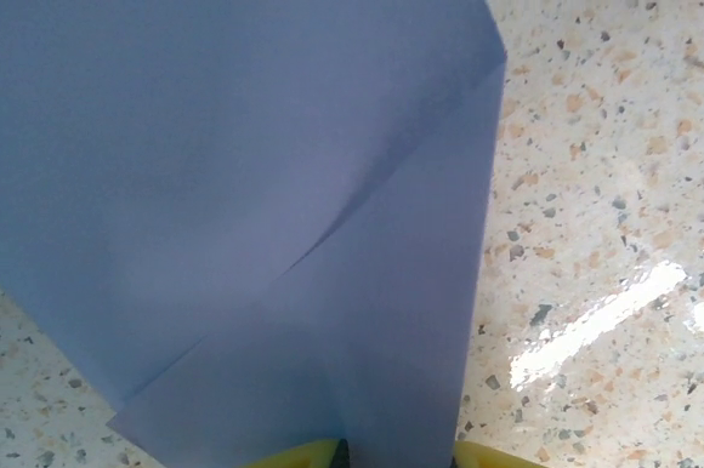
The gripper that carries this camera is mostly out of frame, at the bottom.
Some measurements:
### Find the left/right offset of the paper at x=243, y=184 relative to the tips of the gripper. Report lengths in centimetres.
3.0 cm left

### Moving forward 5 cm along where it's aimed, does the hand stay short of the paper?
no

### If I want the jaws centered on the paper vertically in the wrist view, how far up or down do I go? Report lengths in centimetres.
4.9 cm up

